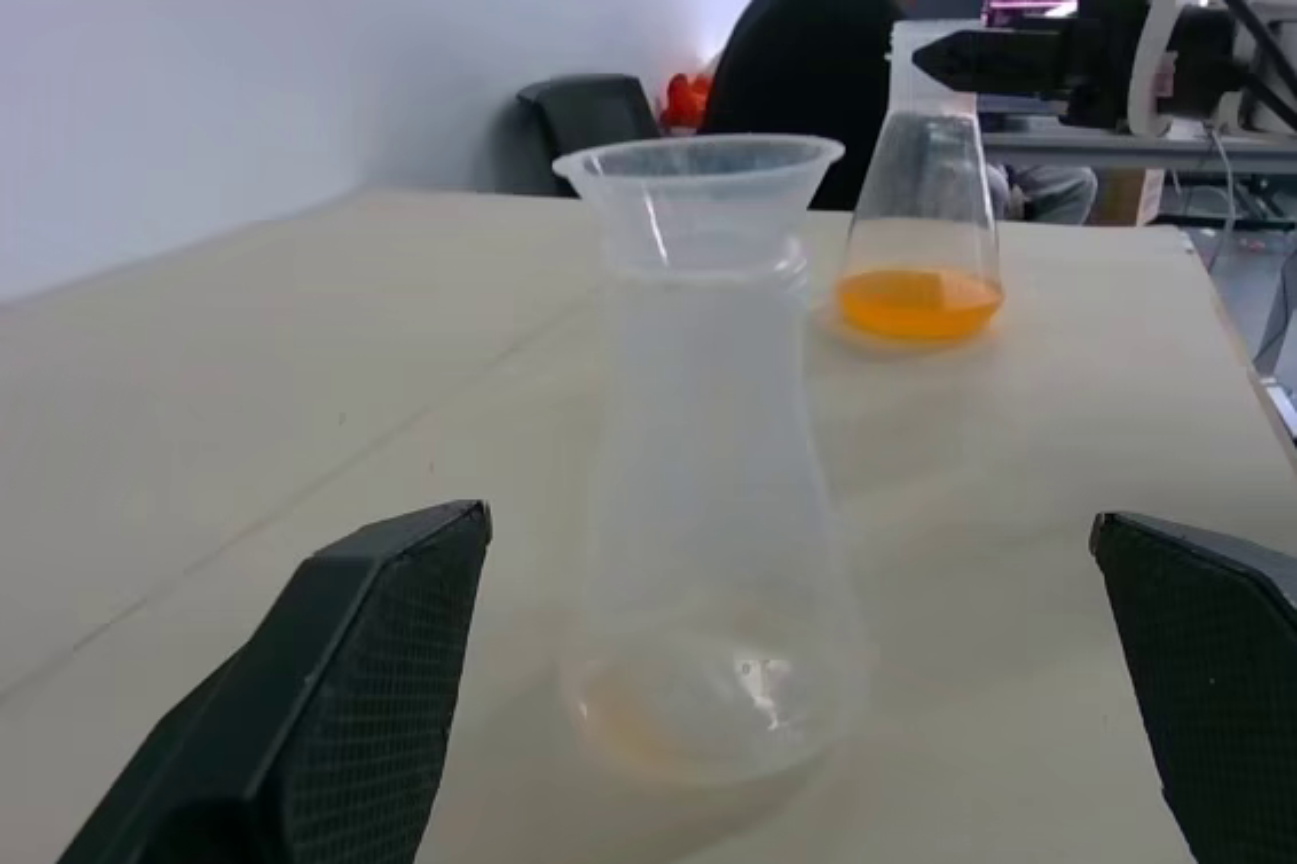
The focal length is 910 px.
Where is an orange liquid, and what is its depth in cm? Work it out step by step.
Pixel: (883, 303)
Edge pixels: (839, 305), (1000, 305)
Size in the image = 1000 - 839 = 161 px
Physical size ≈ 8.1 cm
Depth = focal length × physical size / size in the image = 910 × 8.1 / 161 = 45.8 cm
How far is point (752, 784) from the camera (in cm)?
21.4
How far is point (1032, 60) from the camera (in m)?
0.35
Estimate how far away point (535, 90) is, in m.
1.05
